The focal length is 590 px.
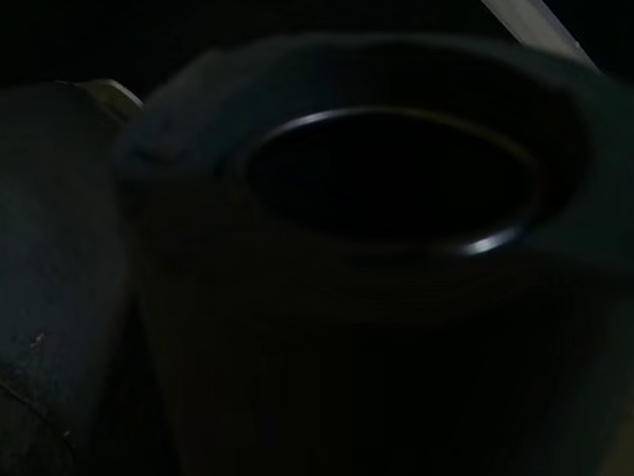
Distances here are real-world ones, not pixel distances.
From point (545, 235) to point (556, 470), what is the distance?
30 mm

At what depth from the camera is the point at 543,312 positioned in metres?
0.068

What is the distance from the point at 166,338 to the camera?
0.065 meters

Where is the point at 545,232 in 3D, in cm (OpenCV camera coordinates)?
(3.1, -0.1, 8.4)

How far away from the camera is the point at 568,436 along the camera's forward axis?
0.075m

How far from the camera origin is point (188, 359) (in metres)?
0.063

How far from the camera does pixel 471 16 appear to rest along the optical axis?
60.2 cm

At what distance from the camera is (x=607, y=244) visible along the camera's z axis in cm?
10.1

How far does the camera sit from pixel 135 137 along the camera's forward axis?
0.090 m

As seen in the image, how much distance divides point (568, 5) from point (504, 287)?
0.642 m

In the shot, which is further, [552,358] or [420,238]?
[420,238]

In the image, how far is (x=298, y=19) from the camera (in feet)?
1.870

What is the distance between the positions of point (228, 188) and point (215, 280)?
0.018m

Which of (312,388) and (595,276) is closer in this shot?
(312,388)

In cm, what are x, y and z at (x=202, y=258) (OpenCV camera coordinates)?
(-1.3, 0.2, 6.5)

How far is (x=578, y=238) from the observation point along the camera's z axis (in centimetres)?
9.0

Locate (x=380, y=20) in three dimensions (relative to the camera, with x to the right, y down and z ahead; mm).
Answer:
(62, -215, 588)
